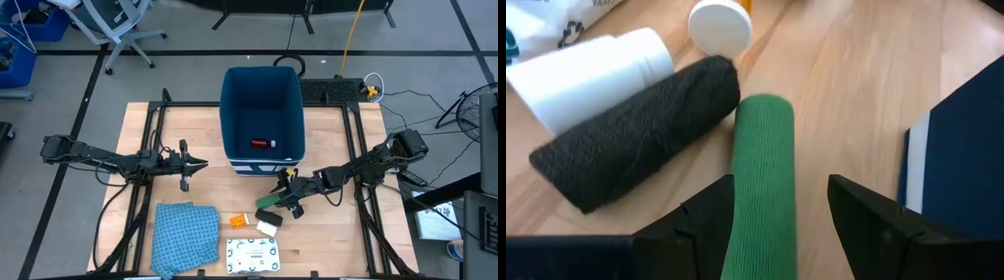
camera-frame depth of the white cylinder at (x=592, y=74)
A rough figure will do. about 121 mm
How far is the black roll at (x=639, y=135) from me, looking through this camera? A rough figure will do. about 117 mm
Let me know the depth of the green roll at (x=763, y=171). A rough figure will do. about 127 mm
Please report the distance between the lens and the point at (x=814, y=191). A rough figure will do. about 170 mm
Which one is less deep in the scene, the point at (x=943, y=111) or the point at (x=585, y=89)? the point at (x=585, y=89)
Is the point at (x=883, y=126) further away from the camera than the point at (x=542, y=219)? yes
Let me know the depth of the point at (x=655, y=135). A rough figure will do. about 120 mm
